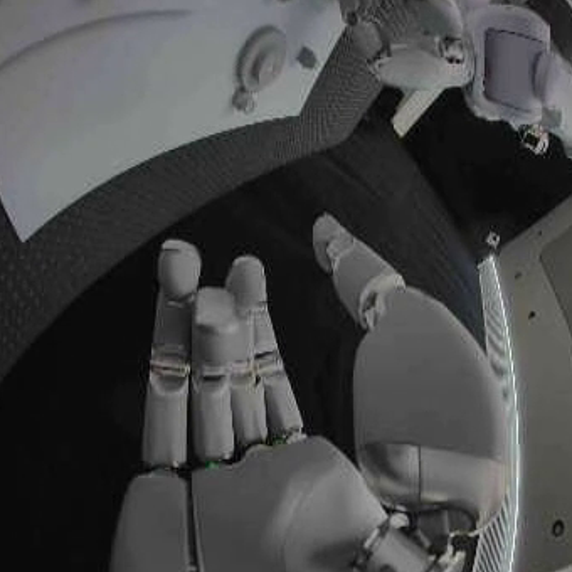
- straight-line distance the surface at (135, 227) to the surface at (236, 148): 16.6 cm.
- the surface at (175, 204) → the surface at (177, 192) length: 1.8 cm.
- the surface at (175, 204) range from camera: 28.5 cm.
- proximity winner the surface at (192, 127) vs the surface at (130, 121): The surface at (130, 121).
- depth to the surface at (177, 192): 27.1 cm.
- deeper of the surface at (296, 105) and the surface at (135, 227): The surface at (296, 105).
